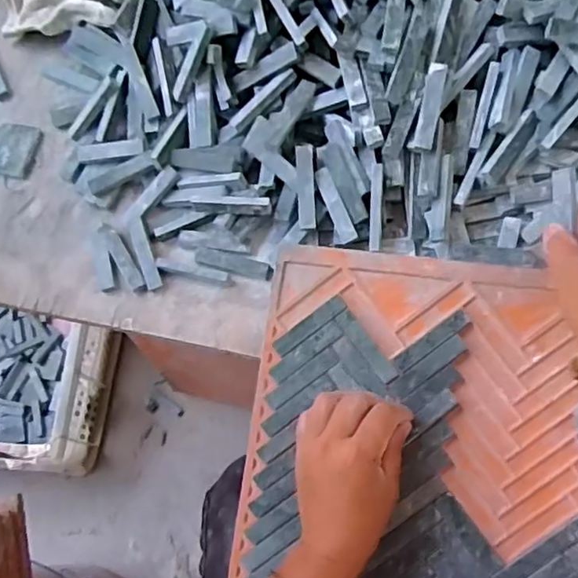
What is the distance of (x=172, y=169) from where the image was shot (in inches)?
20.32

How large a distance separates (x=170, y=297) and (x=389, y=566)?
0.273 m

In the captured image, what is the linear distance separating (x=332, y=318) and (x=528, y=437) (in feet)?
0.548

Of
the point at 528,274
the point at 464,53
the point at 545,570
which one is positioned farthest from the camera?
the point at 464,53

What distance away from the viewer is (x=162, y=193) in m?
0.520

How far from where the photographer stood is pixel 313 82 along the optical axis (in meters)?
0.506

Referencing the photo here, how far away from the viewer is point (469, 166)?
18.35 inches

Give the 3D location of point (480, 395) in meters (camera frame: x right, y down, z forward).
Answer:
(0.141, 0.079, 0.428)

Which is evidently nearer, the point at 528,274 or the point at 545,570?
the point at 545,570

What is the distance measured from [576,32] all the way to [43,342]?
797 mm

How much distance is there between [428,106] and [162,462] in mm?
669

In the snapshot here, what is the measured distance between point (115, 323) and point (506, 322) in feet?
1.006

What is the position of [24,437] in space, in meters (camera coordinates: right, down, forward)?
(-0.390, 0.223, 0.882)

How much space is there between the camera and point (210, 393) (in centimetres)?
91.6

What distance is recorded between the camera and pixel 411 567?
402 millimetres

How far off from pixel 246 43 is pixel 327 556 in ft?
1.271

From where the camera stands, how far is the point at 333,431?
1.265 feet

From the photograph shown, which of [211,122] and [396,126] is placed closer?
[396,126]

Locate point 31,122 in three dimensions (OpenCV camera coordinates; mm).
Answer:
(-220, -136, 564)

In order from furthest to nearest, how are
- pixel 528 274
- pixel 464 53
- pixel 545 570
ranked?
pixel 464 53 → pixel 528 274 → pixel 545 570

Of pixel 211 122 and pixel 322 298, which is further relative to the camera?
pixel 211 122

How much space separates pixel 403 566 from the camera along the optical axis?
40.3 centimetres

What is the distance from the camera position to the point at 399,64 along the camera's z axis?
470mm
